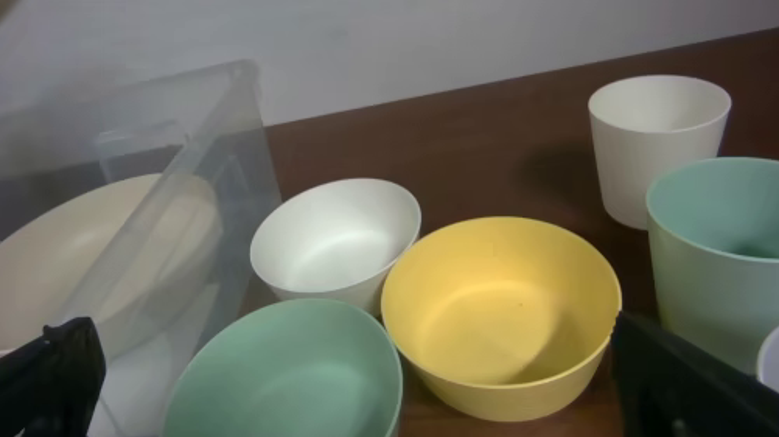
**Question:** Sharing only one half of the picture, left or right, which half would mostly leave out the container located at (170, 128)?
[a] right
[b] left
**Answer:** [a]

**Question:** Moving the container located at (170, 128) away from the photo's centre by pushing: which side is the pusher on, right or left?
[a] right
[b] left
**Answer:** [a]

